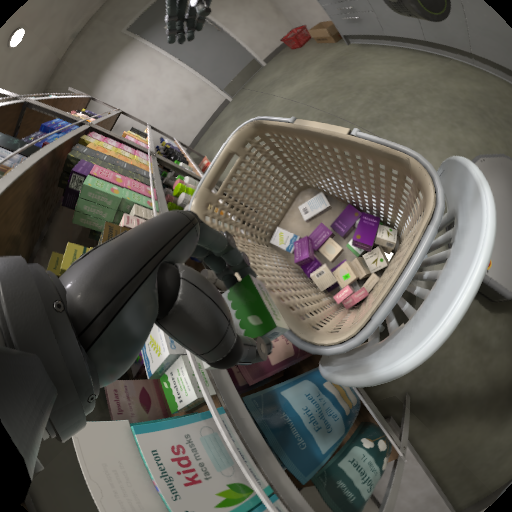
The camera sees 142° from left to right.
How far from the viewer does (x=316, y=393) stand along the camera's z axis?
357 millimetres

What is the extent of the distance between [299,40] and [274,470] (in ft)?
12.002

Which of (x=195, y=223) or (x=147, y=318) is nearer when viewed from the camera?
(x=147, y=318)

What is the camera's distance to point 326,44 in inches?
58.84

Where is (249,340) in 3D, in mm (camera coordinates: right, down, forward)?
(-4, 58, 135)

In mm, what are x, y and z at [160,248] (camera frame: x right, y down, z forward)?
(-43, -3, 86)

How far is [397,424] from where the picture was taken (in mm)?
576

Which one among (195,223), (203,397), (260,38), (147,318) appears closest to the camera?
(147,318)

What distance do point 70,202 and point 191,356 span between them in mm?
515

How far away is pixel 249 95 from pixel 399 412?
133.31 inches

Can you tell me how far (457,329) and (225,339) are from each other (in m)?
1.035

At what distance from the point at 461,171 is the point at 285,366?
1.667ft

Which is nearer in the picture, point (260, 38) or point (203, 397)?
point (203, 397)

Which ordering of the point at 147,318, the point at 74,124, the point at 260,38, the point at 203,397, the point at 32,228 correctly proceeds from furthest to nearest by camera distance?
the point at 260,38 > the point at 74,124 > the point at 32,228 > the point at 203,397 > the point at 147,318

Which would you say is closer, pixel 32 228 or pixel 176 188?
pixel 32 228

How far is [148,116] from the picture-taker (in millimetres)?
2142

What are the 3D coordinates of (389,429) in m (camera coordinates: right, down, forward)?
(0.361, 0.470, 0.332)

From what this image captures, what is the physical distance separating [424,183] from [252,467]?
0.449 meters

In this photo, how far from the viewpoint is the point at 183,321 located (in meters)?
0.083

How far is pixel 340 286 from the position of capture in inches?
22.14

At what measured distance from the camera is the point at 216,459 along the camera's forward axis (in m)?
0.142

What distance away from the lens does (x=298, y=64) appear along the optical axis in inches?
67.58

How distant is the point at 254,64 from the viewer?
219.7 cm
